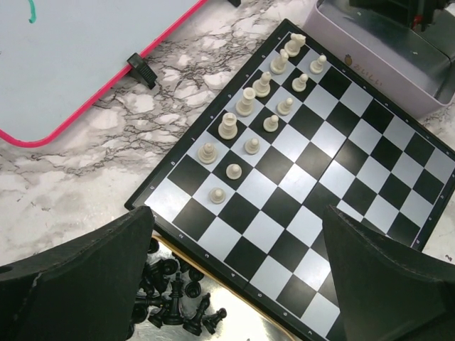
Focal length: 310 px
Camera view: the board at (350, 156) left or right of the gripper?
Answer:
Right.
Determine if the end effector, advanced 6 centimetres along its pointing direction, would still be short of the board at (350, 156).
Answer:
Yes.
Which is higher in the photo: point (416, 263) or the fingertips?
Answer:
The fingertips.
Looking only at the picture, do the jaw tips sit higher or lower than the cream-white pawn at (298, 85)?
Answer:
Lower.
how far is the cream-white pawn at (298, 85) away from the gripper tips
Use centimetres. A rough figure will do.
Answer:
23 centimetres.
